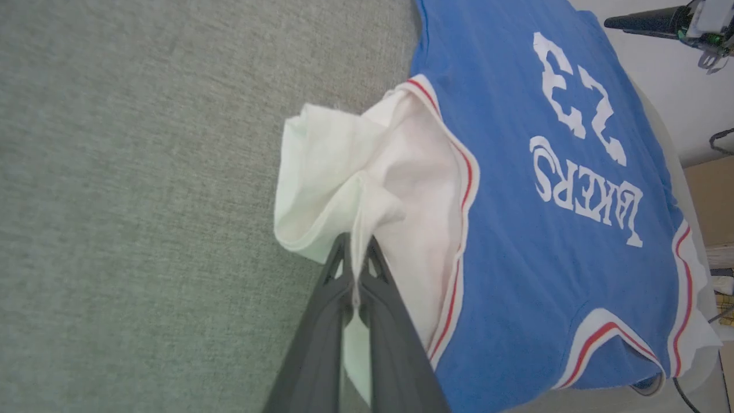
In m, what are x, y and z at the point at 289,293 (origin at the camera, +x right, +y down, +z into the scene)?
(-0.030, 0.034, 0.113)

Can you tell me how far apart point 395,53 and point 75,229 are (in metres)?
0.144

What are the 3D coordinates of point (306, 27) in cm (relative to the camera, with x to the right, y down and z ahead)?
(-2.6, -7.7, 12.0)

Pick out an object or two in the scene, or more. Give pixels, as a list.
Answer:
- cardboard box (713, 201)

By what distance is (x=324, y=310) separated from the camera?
70mm

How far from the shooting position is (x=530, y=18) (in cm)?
20.6

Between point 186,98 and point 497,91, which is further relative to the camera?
point 497,91

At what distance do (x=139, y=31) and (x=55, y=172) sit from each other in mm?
53

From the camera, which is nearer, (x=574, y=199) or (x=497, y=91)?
(x=497, y=91)

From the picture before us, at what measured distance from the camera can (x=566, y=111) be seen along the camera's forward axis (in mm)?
212

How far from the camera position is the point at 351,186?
9.7cm

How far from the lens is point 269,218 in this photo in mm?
109

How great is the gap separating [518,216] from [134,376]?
0.186 m

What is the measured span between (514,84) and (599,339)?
0.584ft

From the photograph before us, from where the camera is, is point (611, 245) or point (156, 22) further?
point (611, 245)

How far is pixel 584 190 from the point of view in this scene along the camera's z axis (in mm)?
209

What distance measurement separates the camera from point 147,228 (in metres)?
0.093

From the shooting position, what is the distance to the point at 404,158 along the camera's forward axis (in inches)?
4.46
